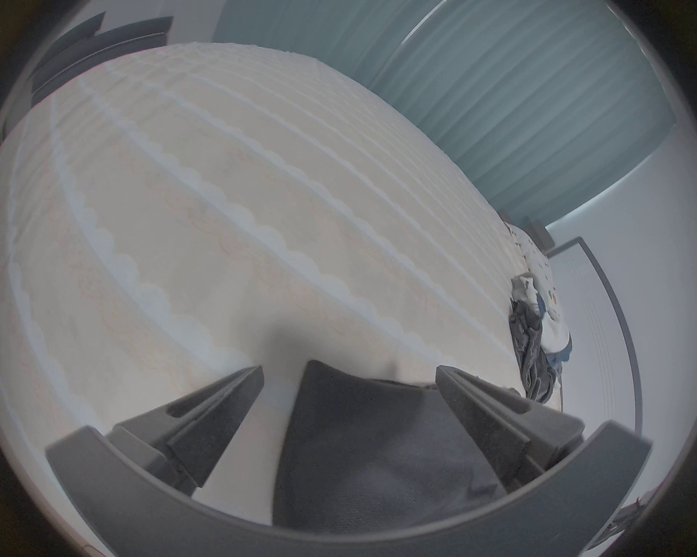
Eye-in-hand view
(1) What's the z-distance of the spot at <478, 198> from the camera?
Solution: Approx. 0.718 metres.
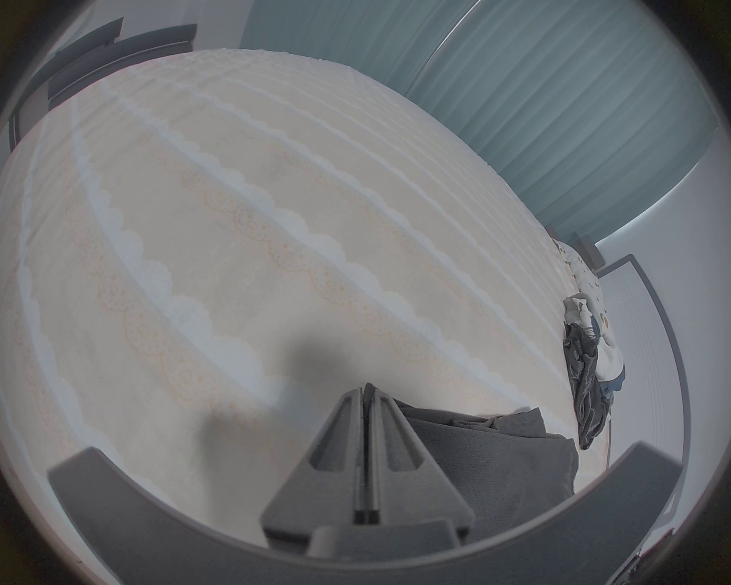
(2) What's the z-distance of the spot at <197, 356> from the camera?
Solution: Approx. 0.065 metres.
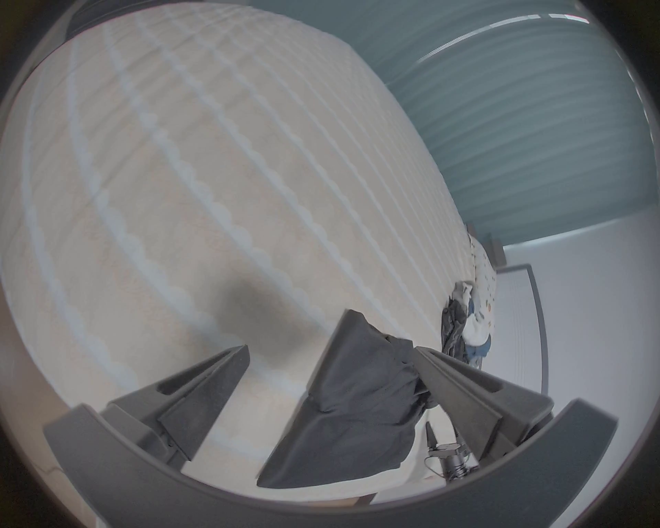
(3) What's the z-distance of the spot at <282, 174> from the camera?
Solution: Approx. 0.198 metres.
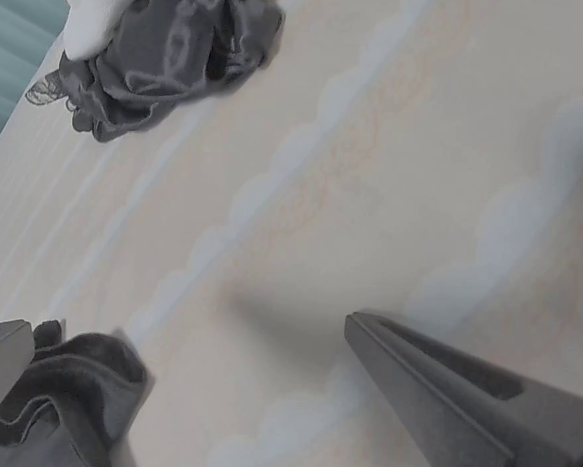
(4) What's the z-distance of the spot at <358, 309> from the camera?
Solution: Approx. 0.108 metres.
